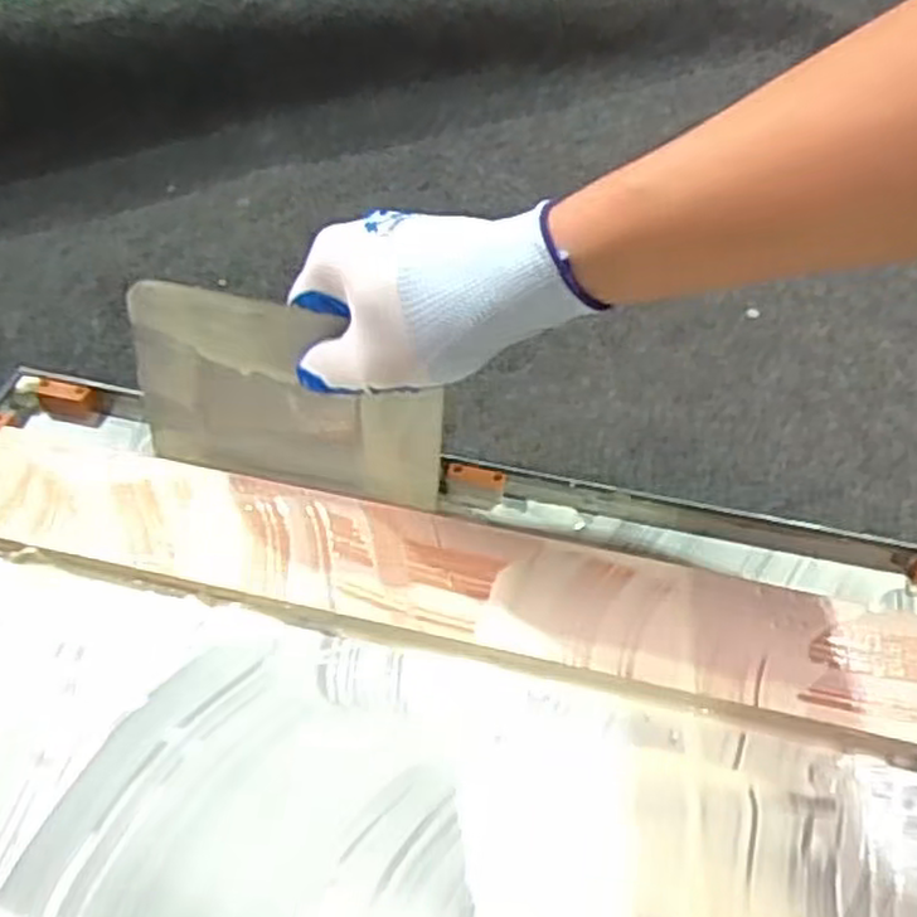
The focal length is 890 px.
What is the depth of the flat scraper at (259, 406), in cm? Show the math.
Opposite edges: (136, 364), (442, 426)
Physical span ≈ 16.0 cm
Span in the image = sqrt((442 - 136)^2 + (426 - 364)^2) = 312 px
Depth = focal length * physical span / span in the image = 890 * 16.0 / 312 = 45.6 cm
